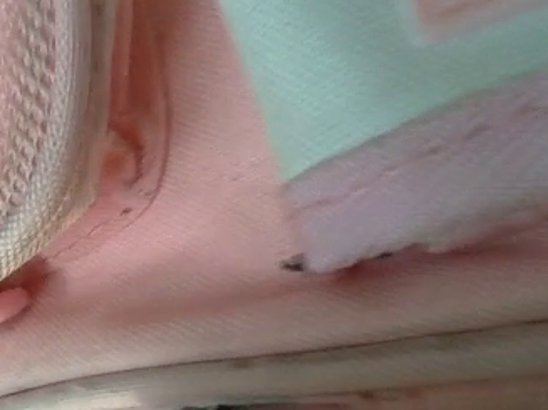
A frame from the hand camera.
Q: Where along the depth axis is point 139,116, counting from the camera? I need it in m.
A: 0.095m.
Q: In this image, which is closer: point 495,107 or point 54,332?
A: Point 495,107.
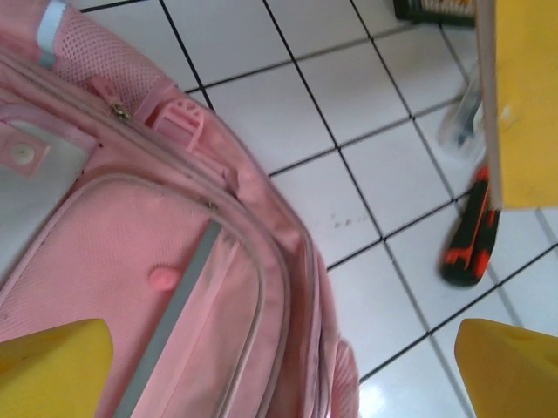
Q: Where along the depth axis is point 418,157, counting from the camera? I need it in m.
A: 0.365m.
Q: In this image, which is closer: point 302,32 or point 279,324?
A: Point 279,324.
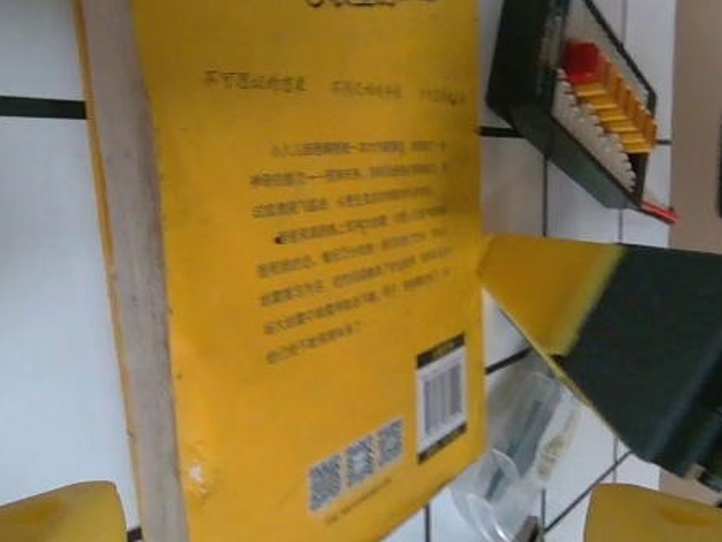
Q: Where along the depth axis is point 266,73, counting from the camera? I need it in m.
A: 0.151m.
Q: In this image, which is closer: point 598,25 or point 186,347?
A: Point 186,347.
